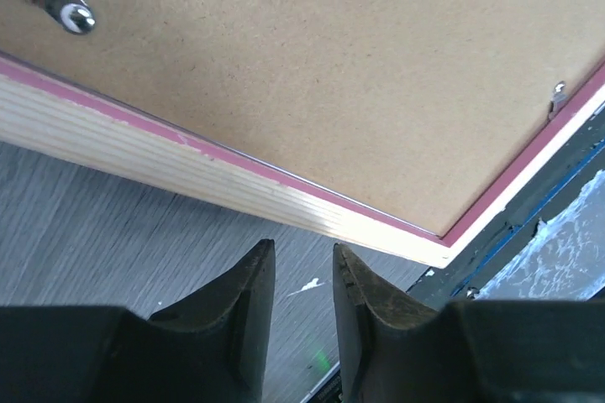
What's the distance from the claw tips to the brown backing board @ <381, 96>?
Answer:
I estimate 6.7cm.
